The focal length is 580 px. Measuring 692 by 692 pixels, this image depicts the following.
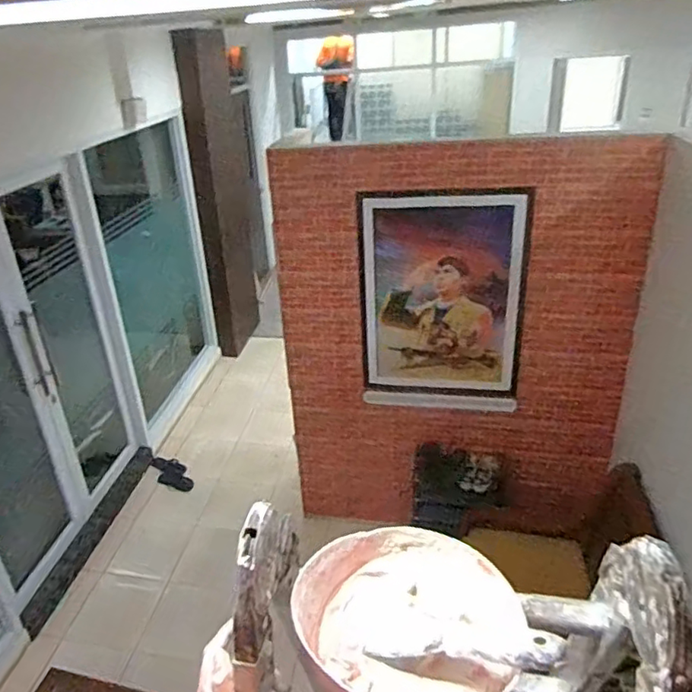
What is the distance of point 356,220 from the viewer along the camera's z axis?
2805 mm

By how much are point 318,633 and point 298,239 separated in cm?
239.9

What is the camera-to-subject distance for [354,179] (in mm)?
2710

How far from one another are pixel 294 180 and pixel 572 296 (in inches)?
55.37

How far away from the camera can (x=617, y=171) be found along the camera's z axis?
2.407 meters

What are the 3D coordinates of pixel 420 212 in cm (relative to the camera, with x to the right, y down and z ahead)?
(35.4, -64.0, 274.9)

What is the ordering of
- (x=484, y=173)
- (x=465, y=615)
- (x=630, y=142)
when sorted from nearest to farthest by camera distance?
(x=465, y=615) → (x=630, y=142) → (x=484, y=173)

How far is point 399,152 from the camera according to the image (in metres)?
2.630

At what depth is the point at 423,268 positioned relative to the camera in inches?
112.93

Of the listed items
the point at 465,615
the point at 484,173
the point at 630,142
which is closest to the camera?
the point at 465,615

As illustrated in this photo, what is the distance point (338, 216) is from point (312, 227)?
140 mm

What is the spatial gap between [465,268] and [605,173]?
0.714 m

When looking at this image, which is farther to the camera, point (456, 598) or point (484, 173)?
point (484, 173)

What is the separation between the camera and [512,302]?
9.375 ft

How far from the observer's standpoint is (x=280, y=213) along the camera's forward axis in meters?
2.786

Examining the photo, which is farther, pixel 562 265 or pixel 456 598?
pixel 562 265

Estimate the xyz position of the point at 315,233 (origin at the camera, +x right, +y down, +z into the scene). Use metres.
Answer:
(-0.155, -0.568, 2.849)

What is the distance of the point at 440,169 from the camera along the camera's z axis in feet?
8.643

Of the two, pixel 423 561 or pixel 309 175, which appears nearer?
pixel 423 561

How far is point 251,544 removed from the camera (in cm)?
53.3

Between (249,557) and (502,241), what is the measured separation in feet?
7.996

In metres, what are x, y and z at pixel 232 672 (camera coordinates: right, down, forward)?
(-0.105, 0.299, 0.543)

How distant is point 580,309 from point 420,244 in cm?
79.5
